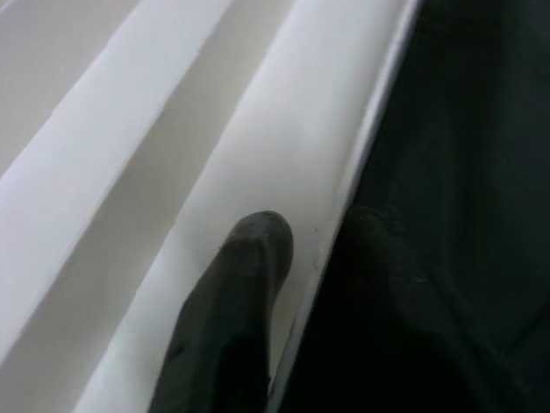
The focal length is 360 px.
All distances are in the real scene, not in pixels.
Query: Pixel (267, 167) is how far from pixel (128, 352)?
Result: Roughly 3.1 in.
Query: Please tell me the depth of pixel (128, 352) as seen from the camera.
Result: Roughly 4.6 in.
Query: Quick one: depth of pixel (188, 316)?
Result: Roughly 2.5 in.
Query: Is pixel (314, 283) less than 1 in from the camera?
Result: No.
